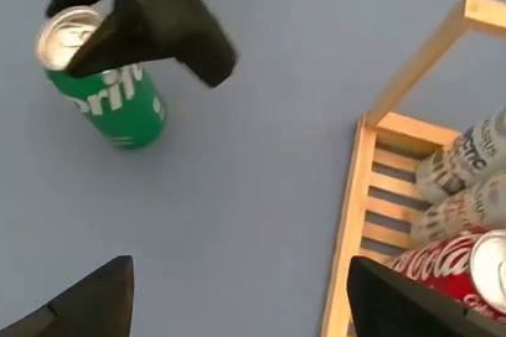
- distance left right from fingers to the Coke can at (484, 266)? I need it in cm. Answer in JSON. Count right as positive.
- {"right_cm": 16.7}
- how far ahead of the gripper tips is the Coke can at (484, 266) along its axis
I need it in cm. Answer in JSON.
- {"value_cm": 12.8}
